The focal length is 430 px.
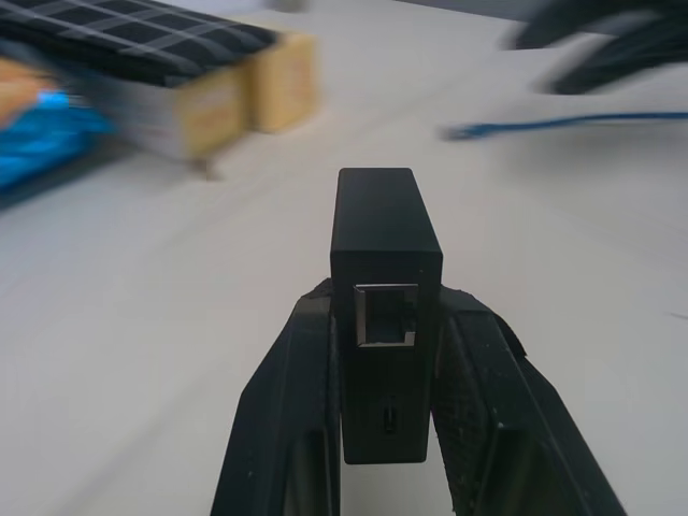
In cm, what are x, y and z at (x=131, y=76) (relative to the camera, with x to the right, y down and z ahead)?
(-13.3, -11.4, 26.2)

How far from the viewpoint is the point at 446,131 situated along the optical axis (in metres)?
0.346

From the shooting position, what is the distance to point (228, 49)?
28.9cm

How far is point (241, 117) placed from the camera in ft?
1.074

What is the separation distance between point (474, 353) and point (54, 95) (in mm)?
285

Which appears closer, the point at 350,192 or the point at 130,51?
the point at 350,192

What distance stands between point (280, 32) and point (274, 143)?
0.084 meters

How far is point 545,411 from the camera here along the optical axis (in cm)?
6.0

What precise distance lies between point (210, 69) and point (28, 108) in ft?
0.349

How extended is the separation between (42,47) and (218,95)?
0.386ft

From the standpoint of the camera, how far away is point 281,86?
0.331m

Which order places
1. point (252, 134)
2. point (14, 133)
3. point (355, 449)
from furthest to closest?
point (252, 134), point (14, 133), point (355, 449)

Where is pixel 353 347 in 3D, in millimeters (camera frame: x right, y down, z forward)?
(2, 16, 79)

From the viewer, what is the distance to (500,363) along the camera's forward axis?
0.213 ft

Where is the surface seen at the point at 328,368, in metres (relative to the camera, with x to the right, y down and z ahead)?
(-0.002, 0.017, 0.066)

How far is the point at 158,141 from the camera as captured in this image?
296 mm

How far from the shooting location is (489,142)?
329 millimetres

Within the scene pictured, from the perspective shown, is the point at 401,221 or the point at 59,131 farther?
the point at 59,131

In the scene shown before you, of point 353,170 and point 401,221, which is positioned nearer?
point 401,221

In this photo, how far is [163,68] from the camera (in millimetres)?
252

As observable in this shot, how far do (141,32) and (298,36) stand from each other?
0.371ft

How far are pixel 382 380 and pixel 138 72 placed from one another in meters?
0.262

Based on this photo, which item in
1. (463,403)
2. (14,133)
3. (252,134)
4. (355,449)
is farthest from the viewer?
(252,134)
